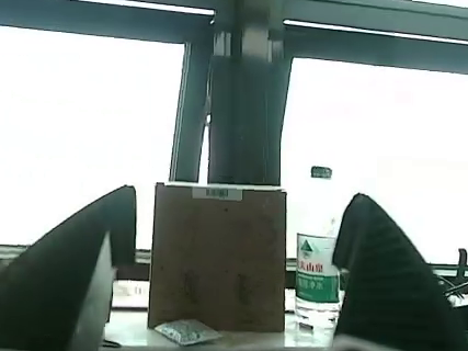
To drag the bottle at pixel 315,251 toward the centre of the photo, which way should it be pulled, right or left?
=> left
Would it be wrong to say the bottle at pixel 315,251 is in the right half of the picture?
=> no
